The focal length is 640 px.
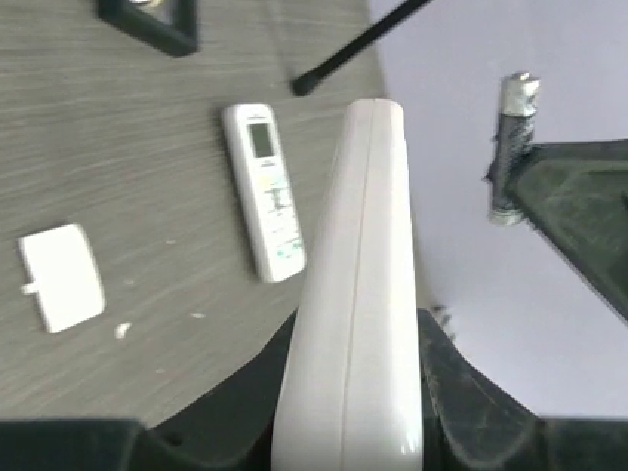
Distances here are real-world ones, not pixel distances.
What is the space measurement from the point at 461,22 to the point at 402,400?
0.75 meters

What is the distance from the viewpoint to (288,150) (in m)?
0.56

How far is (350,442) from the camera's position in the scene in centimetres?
6.9

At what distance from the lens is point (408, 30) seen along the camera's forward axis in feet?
2.56

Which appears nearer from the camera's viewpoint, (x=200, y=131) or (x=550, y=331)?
(x=200, y=131)

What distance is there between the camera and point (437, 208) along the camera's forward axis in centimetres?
82.7

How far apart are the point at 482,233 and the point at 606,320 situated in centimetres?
19.1

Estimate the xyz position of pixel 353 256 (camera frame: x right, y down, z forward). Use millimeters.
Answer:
(6, 3, 99)

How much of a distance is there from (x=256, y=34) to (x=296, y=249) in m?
0.18

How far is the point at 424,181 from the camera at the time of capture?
82.4 cm

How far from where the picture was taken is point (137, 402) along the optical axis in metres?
0.37

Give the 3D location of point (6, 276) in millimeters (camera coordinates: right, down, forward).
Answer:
(-141, 19, 308)

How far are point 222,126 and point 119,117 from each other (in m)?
0.10

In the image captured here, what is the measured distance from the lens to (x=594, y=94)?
71.3 cm

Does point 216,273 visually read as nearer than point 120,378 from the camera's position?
No

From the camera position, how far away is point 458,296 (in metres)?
0.86

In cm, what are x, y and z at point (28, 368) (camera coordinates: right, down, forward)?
(-13.3, 6.2, 31.1)

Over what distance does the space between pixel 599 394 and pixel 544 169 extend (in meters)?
0.74

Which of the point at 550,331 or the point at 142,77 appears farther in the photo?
the point at 550,331

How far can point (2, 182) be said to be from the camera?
31.3cm

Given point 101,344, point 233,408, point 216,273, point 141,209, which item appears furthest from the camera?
point 216,273

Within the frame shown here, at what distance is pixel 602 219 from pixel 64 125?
10.97 inches

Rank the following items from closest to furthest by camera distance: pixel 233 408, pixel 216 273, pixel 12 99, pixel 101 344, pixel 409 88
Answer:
pixel 233 408, pixel 12 99, pixel 101 344, pixel 216 273, pixel 409 88
